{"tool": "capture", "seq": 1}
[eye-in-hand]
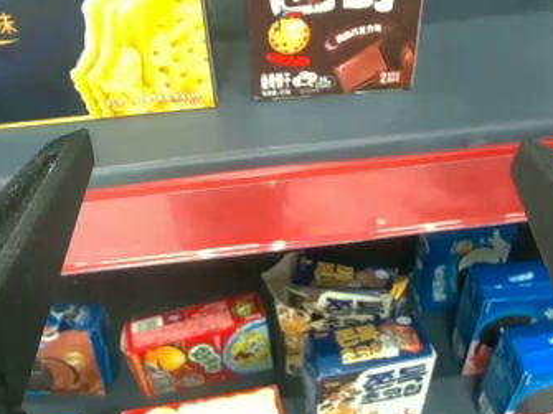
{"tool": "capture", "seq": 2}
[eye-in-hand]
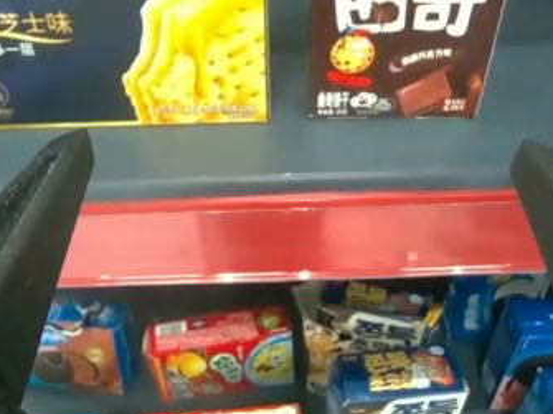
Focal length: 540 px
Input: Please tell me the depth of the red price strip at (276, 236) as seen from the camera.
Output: 25.4 centimetres
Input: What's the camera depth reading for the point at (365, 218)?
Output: 25.3 centimetres
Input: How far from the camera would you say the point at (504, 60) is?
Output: 35.3 centimetres
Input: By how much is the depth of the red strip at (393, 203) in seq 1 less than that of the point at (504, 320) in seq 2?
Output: 26.6 centimetres
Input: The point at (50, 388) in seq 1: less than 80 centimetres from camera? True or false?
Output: true
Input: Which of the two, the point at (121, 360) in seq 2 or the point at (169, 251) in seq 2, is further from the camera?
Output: the point at (121, 360) in seq 2
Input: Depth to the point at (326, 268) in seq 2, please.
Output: 26.0 centimetres
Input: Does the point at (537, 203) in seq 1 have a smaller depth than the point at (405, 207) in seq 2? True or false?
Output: true
